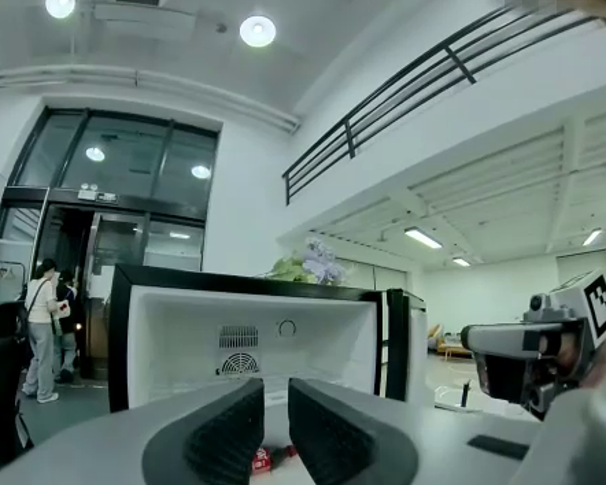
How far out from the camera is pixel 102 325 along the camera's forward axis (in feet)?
6.163

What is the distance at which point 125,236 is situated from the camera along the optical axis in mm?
2388

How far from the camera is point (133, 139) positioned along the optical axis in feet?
8.860

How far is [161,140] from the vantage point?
2.986m

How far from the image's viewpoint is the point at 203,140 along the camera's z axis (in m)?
3.462

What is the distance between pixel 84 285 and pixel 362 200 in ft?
12.450

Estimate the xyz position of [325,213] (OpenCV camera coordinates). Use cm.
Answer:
(28.7, -37.4, 265.1)

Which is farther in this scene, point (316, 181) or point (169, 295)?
point (316, 181)

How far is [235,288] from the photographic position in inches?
8.96

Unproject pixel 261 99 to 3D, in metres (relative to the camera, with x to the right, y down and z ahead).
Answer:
(-0.700, -2.724, 3.556)

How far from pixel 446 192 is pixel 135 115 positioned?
482.8cm

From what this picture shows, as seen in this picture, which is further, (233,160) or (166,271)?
(233,160)

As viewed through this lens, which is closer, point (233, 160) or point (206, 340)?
point (206, 340)

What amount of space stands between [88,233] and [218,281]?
3.467m

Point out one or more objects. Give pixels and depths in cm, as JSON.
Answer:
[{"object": "far-off drink", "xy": [262, 458], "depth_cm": 30.7}]

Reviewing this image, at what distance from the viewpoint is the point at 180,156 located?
313.1cm

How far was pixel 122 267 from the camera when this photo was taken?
0.163 m

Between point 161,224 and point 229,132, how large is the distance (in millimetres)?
2024
